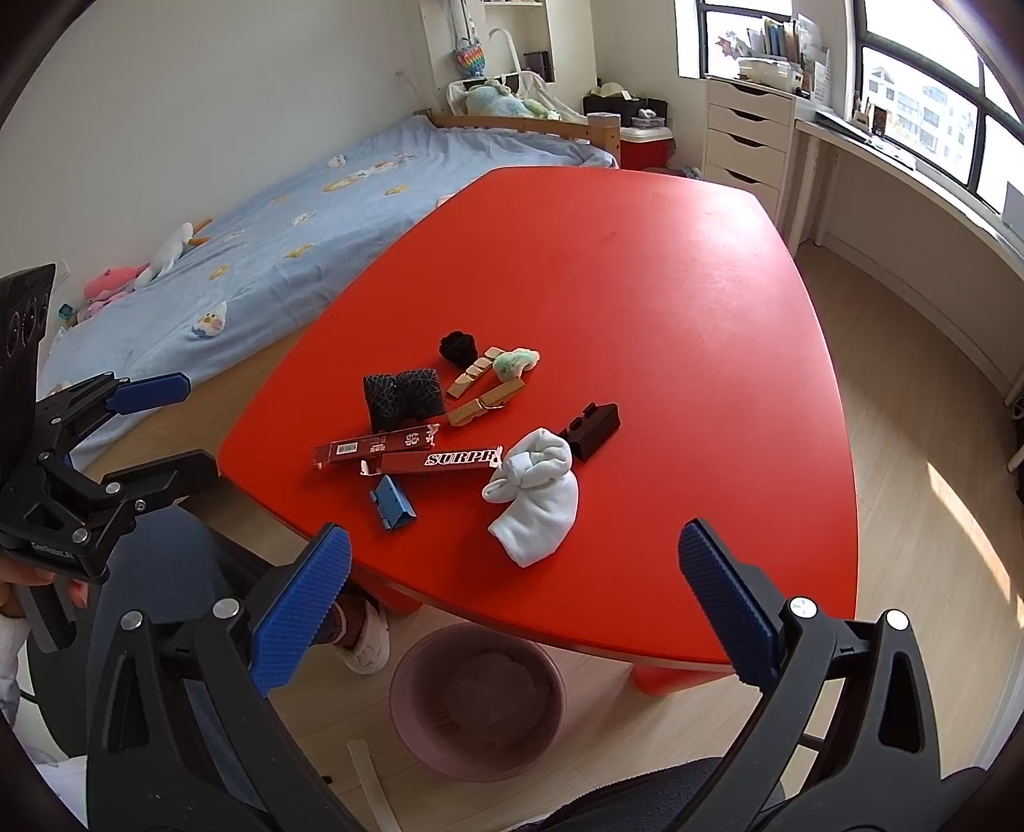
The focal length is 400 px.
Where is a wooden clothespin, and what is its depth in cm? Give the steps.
Pixel: (492, 400)
Endpoints: (450, 423), (525, 382)
Size in the image = sqrt((525 - 450)^2 + (423 - 382)^2) = 85 px
Physical size ≈ 6.1 cm
Depth = focal length * physical size / size in the image = 400 * 6.1 / 85 = 28.7 cm
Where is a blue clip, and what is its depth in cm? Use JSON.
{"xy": [392, 504], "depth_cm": 23.1}
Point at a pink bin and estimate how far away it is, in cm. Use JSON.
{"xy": [478, 697], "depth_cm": 50.5}
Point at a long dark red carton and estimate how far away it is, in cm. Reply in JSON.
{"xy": [417, 437], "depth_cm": 25.7}
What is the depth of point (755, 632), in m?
0.06
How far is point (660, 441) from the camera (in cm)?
25.0
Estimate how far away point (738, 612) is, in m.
0.07
